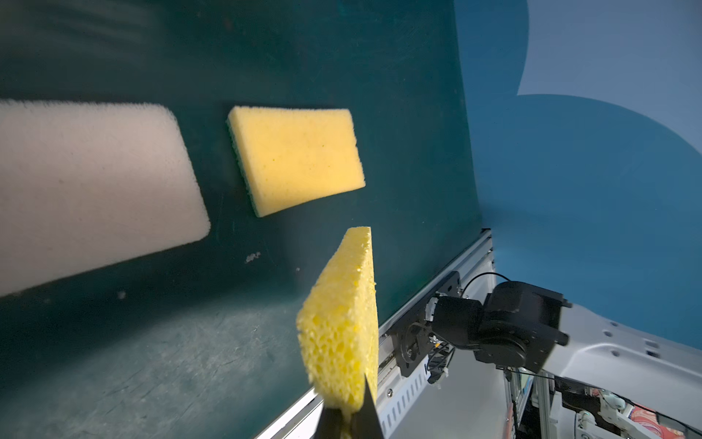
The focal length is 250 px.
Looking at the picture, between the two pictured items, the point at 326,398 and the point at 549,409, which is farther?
the point at 549,409

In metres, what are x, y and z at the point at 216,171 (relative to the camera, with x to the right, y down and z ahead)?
(-0.092, -0.042, 0.174)

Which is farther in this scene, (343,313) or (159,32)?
(159,32)

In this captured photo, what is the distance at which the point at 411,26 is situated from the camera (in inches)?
13.67

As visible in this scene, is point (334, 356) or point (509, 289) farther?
point (509, 289)

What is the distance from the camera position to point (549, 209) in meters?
0.468

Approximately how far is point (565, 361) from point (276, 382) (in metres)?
0.280

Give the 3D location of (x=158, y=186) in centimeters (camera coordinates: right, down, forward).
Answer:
(-10.1, -2.5, 13.2)

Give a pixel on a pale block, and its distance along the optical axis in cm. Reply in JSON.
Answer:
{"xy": [87, 190], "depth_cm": 11.4}

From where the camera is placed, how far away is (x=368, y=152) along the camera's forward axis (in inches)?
11.08

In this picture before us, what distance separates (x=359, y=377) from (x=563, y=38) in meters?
0.571

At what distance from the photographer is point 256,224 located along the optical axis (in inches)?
7.57

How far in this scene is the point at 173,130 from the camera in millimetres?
138

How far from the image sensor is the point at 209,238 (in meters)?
0.169

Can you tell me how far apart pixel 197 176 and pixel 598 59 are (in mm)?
567

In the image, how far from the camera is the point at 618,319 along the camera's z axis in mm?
454

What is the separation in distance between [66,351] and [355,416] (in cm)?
15.5

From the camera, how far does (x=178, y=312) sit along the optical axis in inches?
6.18
